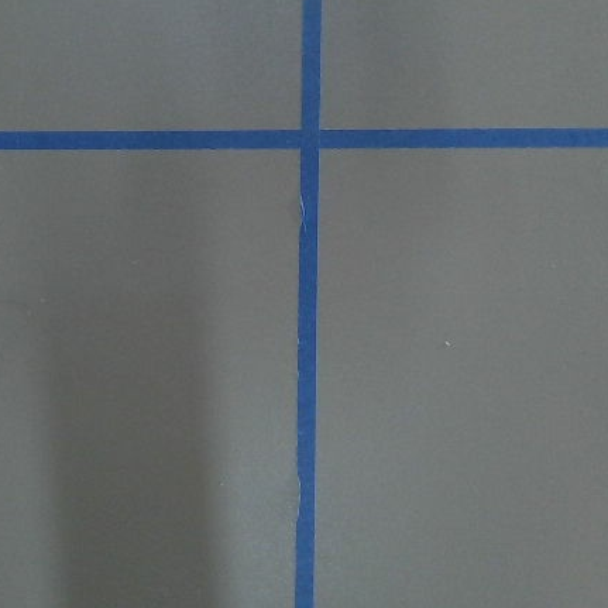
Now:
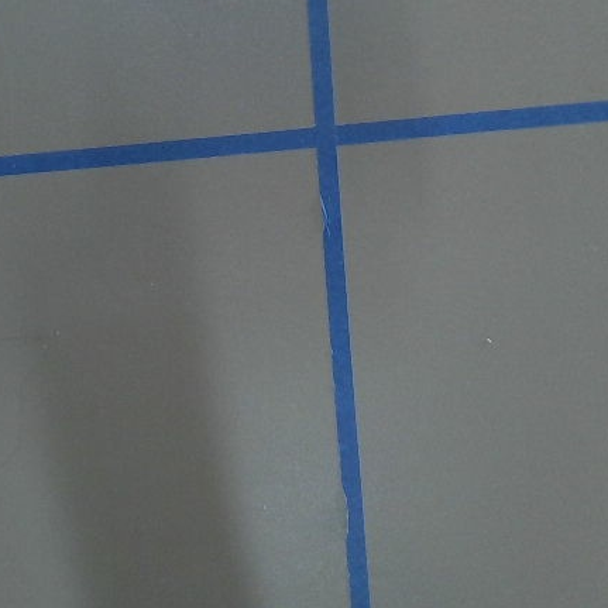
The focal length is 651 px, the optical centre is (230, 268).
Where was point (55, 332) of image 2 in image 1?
[41, 299]
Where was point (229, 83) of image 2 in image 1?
[224, 82]
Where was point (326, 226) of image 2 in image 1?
[303, 222]
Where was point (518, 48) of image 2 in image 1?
[494, 73]
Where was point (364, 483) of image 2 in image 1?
[318, 469]
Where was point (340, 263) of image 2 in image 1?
[313, 258]
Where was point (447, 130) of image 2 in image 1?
[423, 143]
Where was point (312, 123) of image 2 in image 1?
[298, 125]
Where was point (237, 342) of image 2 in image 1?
[210, 324]
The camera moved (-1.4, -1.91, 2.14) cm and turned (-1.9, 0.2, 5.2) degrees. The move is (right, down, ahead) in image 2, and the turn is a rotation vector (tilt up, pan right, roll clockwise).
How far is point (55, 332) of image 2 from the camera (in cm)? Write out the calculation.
Same point in image 1: (41, 299)
Lens distortion: small
With the camera's turn undone = (41, 299) rotated by (1.9, -0.2, -5.2) degrees = (41, 295)
Disparity in y = 295 - 332 = -37 px
Pixels from centre = 295 - 268 = 27 px
Depth = (focal length * move down - pixels from centre * move ahead) / disparity = (651 * (-1.91) - 27 * 2.14) / (-37) = (-1243.41 - 57.78) / (-37) = -1301.19 / (-37) = 35.2 cm
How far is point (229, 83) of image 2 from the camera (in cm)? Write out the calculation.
Same point in image 1: (224, 82)
Lens distortion: small
With the camera's turn undone = (224, 82) rotated by (1.9, -0.2, -5.2) degrees = (204, 60)
Disparity in x = 204 - 229 = -25 px
Pixels from centre = 204 - 230 = -26 px
Depth = (focal length * move right - pixels from centre * move ahead) / disparity = (651 * (-1.4) - (-26) * 2.14) / (-25) = (-911.4 - (-55.64)) / (-25) = -855.76 / (-25) = 34.2 cm
